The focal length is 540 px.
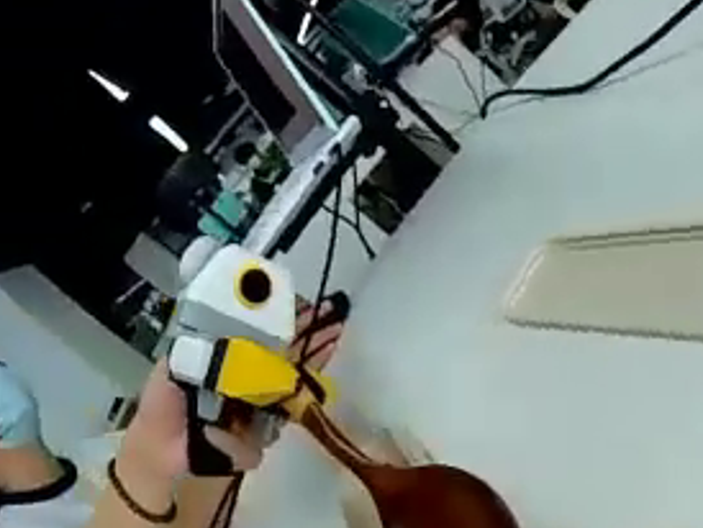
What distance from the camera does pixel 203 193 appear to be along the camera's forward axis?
4319mm

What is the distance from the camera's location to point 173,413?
1.172 feet

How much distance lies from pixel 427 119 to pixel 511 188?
148.1 cm

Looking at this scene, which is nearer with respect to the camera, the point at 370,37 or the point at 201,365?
the point at 201,365

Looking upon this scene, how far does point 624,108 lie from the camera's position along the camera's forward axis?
34.2 cm

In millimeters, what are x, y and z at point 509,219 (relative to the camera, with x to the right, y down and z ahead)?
(113, -34, 380)

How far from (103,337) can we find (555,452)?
17.466 ft

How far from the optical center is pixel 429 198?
597mm

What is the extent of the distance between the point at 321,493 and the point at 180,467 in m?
0.111

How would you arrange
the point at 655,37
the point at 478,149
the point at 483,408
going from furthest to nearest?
the point at 478,149, the point at 655,37, the point at 483,408

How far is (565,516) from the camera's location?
166 mm

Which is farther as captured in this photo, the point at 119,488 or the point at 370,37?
the point at 370,37

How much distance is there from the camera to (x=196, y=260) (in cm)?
36.5

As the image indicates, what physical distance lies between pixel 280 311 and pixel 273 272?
0.084ft

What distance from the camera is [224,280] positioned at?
0.343 meters

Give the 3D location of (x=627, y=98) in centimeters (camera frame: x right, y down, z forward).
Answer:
(19.5, -12.8, 34.8)

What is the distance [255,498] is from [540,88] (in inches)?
20.03

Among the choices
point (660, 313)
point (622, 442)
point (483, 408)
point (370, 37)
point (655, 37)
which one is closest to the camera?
point (622, 442)

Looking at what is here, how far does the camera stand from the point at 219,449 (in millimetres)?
341

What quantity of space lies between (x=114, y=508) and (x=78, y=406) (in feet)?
15.436

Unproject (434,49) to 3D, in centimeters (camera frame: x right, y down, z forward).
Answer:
(26.4, -78.9, 186.3)

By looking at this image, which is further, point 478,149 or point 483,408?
point 478,149

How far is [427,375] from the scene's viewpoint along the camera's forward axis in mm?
330
